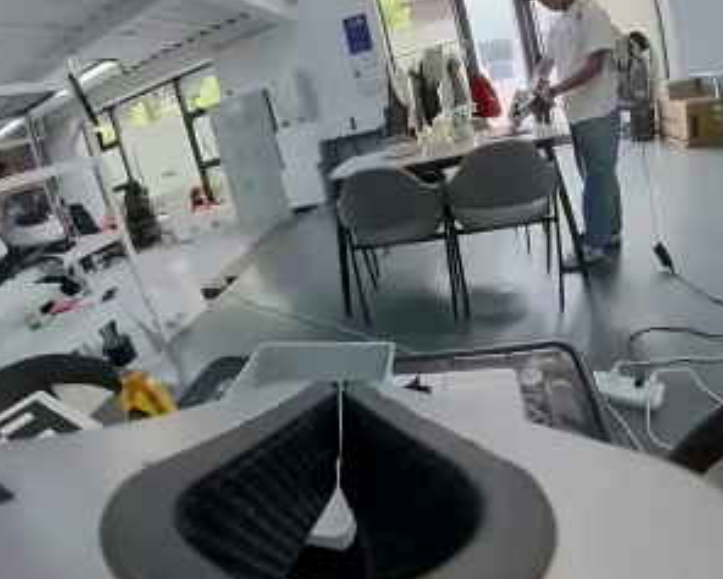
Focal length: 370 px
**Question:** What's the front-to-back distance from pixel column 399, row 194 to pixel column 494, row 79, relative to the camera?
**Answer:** 2.38 metres

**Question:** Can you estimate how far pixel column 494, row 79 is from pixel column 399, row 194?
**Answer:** 3.48 metres

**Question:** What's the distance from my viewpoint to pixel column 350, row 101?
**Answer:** 4.11 metres

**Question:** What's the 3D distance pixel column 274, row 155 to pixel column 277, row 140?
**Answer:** 0.19 metres

